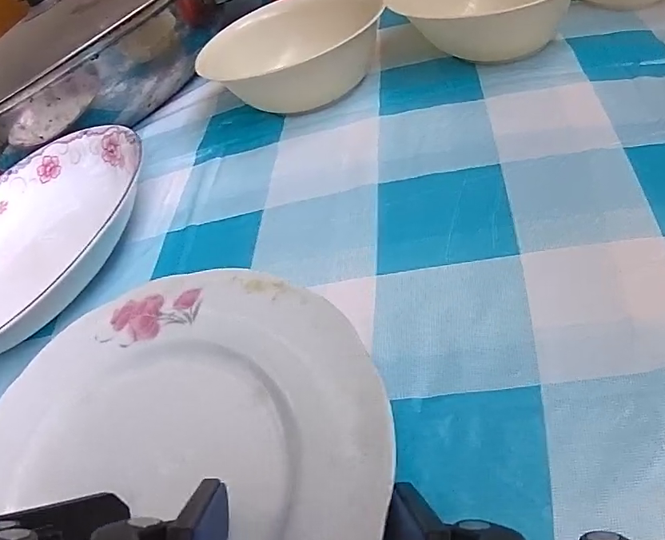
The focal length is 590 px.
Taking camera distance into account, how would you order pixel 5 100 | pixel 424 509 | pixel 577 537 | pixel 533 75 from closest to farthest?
pixel 424 509 < pixel 577 537 < pixel 533 75 < pixel 5 100

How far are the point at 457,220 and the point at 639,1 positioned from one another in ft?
0.719

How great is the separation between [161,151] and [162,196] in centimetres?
5.4

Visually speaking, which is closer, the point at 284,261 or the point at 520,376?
the point at 520,376

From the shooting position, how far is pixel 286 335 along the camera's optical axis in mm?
175

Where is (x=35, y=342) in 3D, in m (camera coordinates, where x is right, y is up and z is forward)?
(-0.150, -0.033, 0.274)

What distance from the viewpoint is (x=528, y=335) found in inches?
7.42

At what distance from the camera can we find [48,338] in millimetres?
273

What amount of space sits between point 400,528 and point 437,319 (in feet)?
0.334

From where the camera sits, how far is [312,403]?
0.513 ft

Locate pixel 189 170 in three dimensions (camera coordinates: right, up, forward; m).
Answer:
(-0.081, 0.059, 0.334)

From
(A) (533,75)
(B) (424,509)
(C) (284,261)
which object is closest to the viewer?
(B) (424,509)

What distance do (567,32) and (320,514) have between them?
0.308m

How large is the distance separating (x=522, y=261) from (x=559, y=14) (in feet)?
0.513

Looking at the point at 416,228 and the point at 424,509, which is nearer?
the point at 424,509

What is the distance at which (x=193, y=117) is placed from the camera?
1.255 feet

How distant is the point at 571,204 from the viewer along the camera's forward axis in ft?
0.729

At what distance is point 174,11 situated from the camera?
36.5 cm

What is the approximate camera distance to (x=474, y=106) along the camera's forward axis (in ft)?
0.943

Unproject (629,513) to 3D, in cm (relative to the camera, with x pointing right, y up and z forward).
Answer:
(8.2, -6.3, 13.8)

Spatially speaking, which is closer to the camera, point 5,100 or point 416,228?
point 416,228

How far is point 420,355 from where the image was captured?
0.647ft

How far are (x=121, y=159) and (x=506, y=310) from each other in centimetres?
23.7
